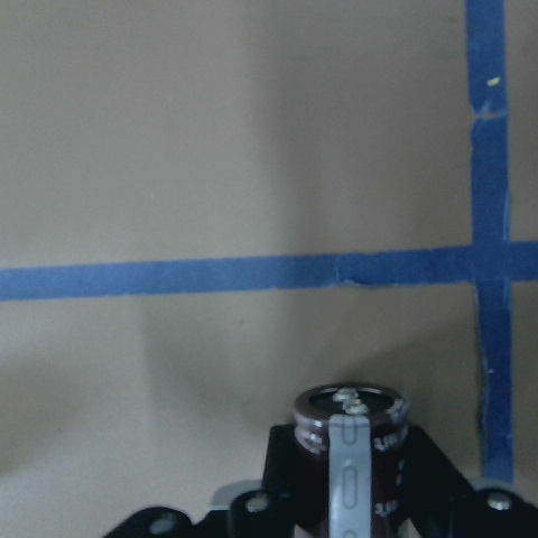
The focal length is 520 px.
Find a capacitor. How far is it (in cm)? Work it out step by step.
Location: (351, 425)
Edge pixels: (297, 460), (404, 460)
Apparent size = 404 - 297 = 107 px
Real size ≈ 2.7 cm
Distance = focal length * real size / apparent size = 520 * 2.7 / 107 = 13.1 cm
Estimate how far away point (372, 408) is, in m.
0.135
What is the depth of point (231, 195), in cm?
14.9
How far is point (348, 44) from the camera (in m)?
0.141
